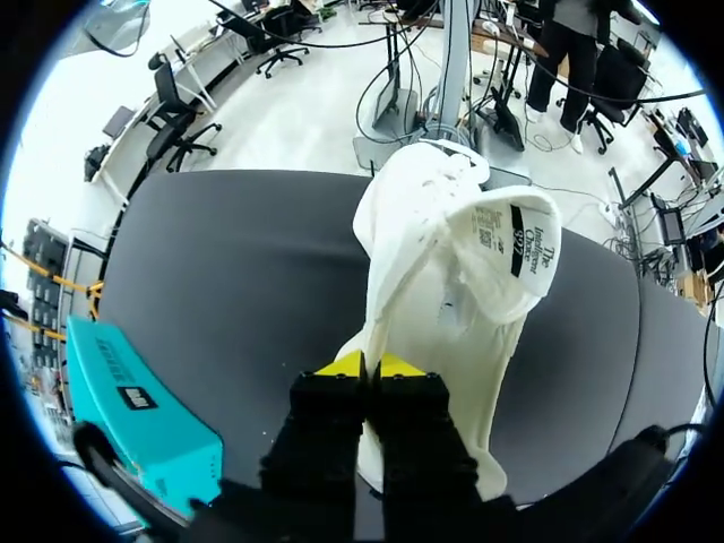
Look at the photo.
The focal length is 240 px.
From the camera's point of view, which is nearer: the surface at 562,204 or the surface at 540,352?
The surface at 540,352
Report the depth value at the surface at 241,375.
Approximately 0.244 metres
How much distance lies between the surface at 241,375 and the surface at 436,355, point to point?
Approximately 0.237 metres
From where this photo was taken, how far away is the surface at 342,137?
Approximately 1.363 metres
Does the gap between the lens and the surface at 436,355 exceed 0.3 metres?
Nope
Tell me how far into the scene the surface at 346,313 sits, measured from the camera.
Approximately 0.251 metres
